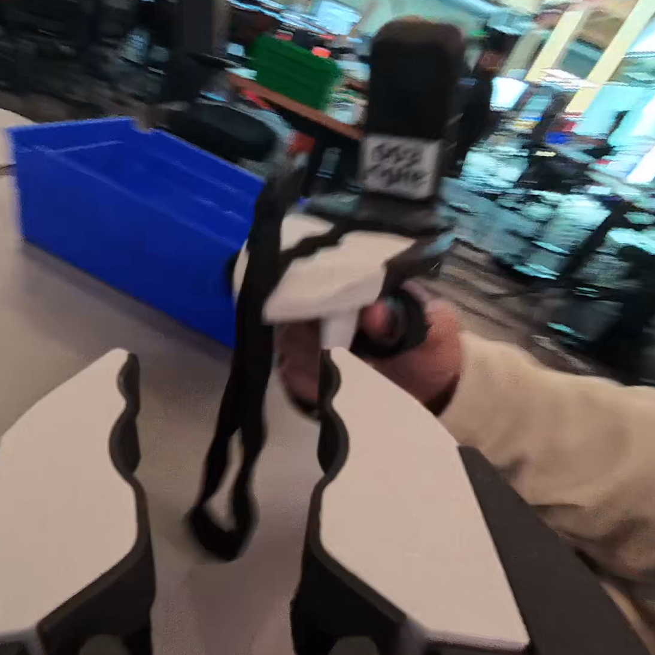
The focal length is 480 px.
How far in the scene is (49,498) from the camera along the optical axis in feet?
0.227

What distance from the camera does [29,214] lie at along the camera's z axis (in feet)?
1.458

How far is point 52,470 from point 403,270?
0.164 metres

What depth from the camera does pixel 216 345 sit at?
1.499 feet

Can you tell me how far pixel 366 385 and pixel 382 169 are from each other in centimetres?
20.3

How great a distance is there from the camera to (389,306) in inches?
9.15

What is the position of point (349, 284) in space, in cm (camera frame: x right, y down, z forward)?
(0.6, -1.5, 19.0)

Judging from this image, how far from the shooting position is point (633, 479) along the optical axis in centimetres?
38.7

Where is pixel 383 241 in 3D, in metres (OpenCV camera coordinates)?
(0.022, -0.036, 0.230)

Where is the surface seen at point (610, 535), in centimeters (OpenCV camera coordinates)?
(21.3, 16.5, 40.3)

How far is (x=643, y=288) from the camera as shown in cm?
300.8

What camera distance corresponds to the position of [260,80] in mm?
1715

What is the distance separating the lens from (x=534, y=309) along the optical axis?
3409mm

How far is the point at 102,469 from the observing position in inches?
3.02
